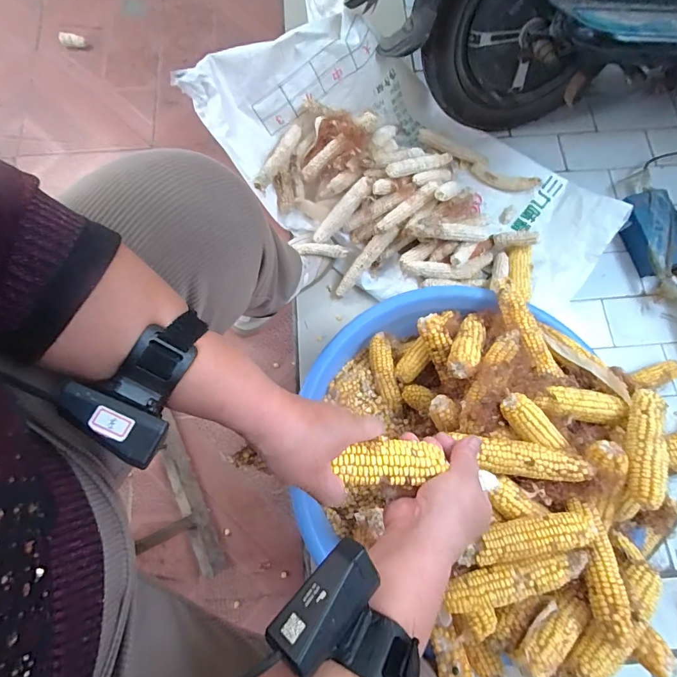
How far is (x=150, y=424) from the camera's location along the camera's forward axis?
25.6cm

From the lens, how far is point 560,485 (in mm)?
444

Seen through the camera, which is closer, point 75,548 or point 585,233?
point 75,548

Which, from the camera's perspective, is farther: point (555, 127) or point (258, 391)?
point (555, 127)

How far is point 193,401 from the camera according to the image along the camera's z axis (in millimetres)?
264

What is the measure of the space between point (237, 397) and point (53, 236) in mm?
148

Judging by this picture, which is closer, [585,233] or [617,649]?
[617,649]

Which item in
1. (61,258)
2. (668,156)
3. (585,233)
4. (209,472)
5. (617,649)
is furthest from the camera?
(668,156)

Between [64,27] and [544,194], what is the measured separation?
3.847 ft

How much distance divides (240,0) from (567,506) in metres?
1.18

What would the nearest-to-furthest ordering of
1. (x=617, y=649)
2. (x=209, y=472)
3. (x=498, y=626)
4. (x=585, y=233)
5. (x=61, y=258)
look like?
1. (x=61, y=258)
2. (x=617, y=649)
3. (x=498, y=626)
4. (x=209, y=472)
5. (x=585, y=233)

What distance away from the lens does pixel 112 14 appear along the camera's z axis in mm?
899

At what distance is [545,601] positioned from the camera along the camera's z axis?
0.44m

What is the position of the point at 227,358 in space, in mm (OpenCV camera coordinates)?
(-78, 14, 273)

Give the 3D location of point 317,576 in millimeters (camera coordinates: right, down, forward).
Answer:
(-13, 145, 240)

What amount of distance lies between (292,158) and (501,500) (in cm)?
67.7

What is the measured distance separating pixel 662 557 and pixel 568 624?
0.37 meters

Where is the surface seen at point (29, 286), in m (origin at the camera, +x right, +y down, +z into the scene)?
(-0.177, -0.030, 0.221)

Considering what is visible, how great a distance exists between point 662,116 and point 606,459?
856mm

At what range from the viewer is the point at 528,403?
0.46m

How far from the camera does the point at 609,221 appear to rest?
2.395 ft

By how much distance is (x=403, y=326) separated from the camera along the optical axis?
65.3 centimetres

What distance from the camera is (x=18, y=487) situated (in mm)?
179
